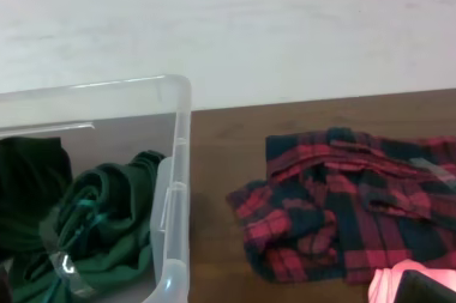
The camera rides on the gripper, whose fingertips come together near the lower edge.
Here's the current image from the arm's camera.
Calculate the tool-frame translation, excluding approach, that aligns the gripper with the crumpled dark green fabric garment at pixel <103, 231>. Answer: Left by 6.8 cm; down by 8.6 cm.
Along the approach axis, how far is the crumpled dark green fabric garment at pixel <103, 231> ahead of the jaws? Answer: 15.0 cm.
